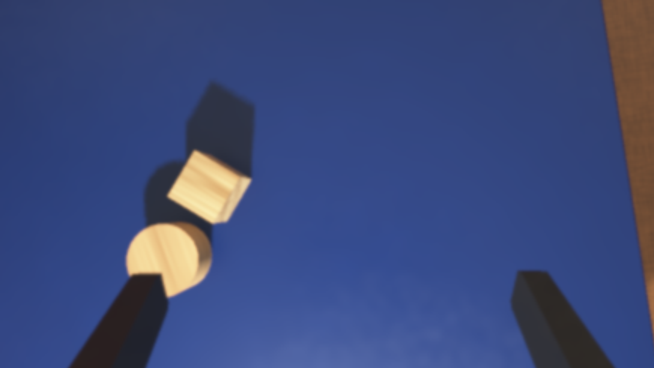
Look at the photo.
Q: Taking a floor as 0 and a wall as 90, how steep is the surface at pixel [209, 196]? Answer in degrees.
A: 0
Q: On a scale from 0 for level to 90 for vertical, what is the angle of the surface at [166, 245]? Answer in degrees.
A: 0
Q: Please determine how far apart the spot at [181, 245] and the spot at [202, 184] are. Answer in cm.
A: 3.0
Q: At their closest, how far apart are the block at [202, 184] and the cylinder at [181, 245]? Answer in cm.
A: 1.1
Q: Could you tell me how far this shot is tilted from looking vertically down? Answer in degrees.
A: 4
